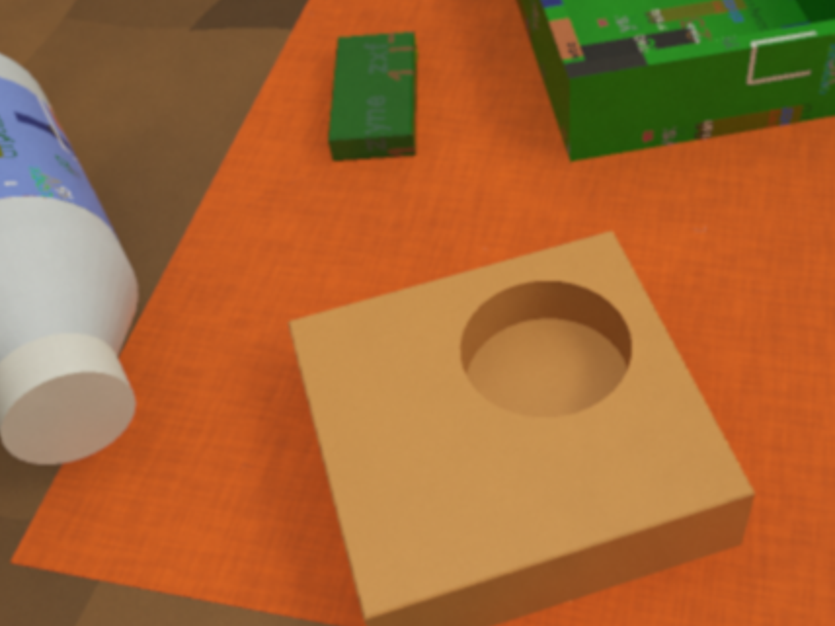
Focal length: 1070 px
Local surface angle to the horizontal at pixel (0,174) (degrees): 21
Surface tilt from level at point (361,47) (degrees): 0
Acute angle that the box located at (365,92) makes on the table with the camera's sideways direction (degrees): 89
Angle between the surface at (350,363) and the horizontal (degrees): 0
